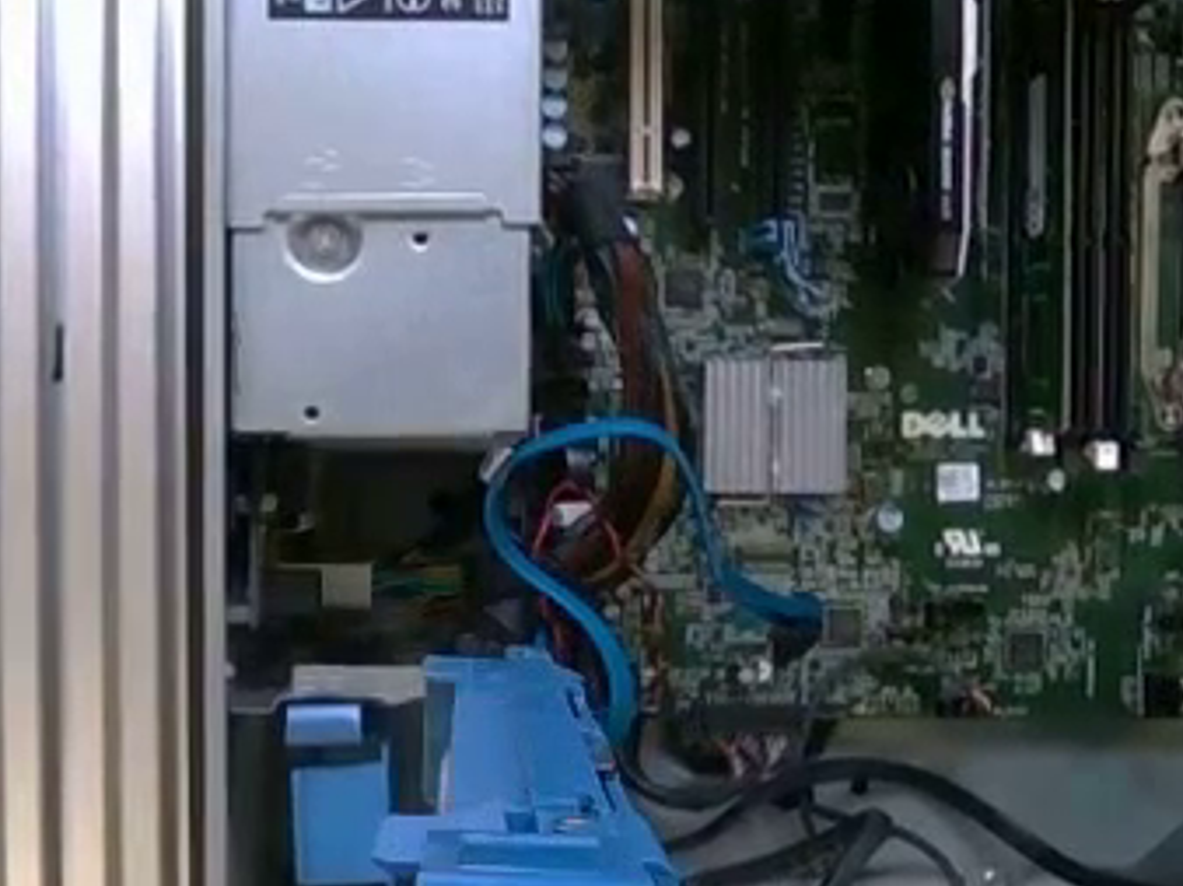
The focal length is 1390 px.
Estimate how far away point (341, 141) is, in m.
0.287
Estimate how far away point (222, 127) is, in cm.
28.6
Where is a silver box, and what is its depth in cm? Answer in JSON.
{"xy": [379, 131], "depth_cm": 28.7}
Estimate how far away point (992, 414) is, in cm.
43.4
